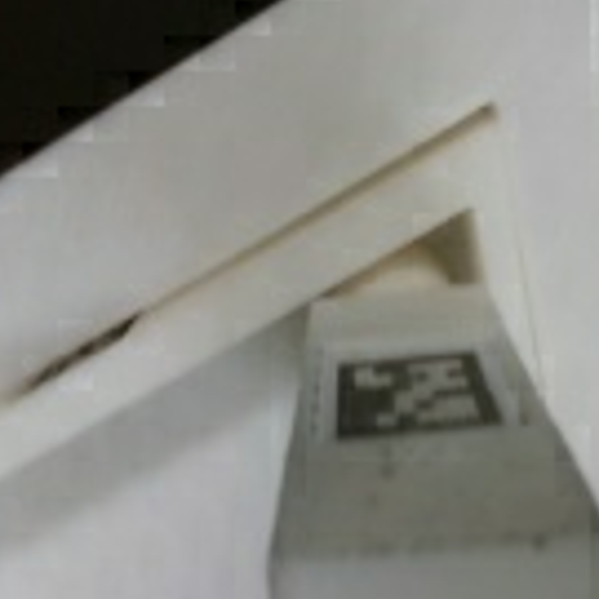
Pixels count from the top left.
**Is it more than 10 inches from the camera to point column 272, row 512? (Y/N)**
N

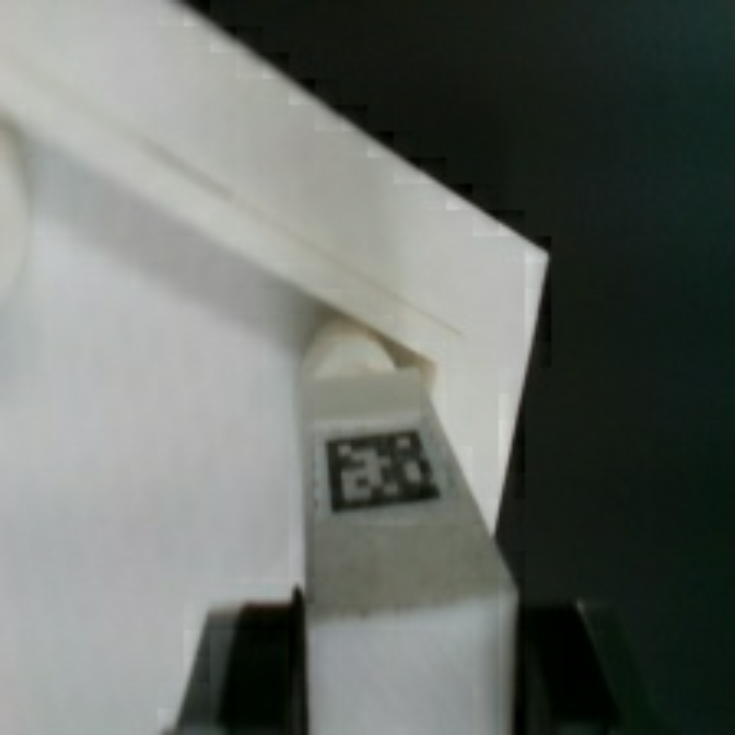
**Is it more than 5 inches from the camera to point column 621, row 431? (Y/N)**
Y

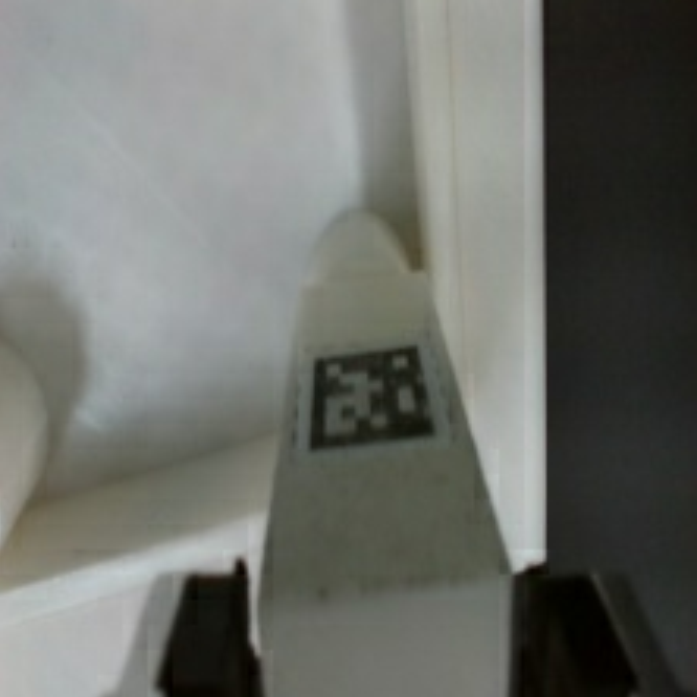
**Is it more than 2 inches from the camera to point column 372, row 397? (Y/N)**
Y

